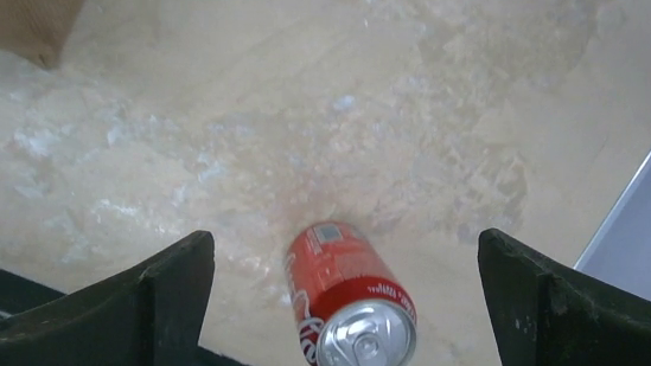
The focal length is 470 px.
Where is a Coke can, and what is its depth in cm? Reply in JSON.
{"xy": [353, 310], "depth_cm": 23.5}
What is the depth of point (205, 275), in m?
0.140
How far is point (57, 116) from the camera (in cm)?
28.4
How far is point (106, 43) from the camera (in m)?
0.280
